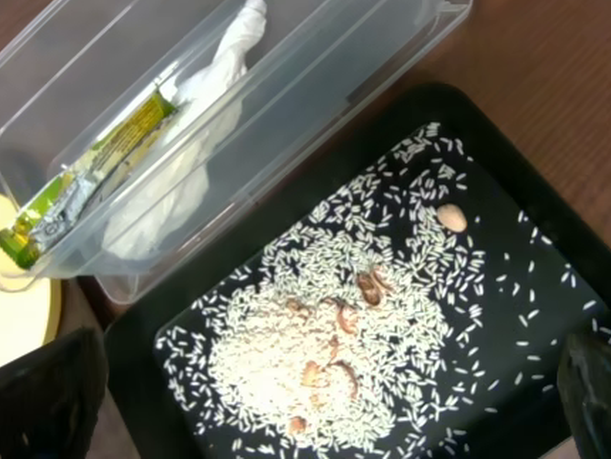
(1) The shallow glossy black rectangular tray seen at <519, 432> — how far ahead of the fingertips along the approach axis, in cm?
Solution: 10.0
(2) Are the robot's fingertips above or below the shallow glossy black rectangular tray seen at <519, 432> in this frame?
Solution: above
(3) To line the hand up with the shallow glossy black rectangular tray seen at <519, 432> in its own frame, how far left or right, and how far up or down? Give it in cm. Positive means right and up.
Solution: [10.2, -14.3]
